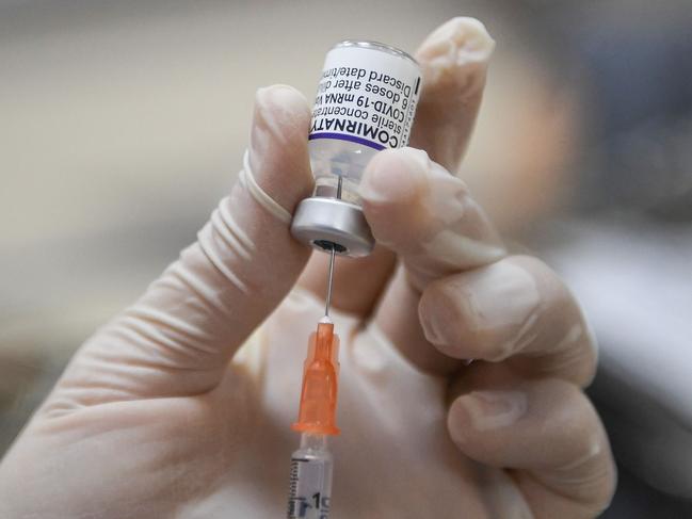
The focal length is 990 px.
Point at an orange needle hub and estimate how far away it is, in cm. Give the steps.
Location: (320, 383)
Opposite edges: (316, 433), (325, 318)
Size in the image = √((325 - 316)² + (433 - 318)²) = 115 px
Actual size ≈ 1.7 cm
Depth = focal length · actual size / size in the image = 990 · 1.7 / 115 = 14.6 cm
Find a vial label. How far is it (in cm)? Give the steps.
Location: (366, 98)
Opposite edges: (312, 109), (419, 86)
Size in the image = √((419 - 312)² + (109 - 86)²) = 109 px
Actual size ≈ 1.6 cm
Depth = focal length · actual size / size in the image = 990 · 1.6 / 109 = 14.5 cm
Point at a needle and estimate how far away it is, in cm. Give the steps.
Location: (332, 259)
Opposite edges: (326, 315), (340, 175)
Size in the image = √((340 - 326)² + (315 - 175)²) = 141 px
Actual size ≈ 2.2 cm
Depth = focal length · actual size / size in the image = 990 · 2.2 / 141 = 15.4 cm
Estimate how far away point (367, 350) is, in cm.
18.6
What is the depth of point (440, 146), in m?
0.17
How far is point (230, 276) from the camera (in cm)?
15.6
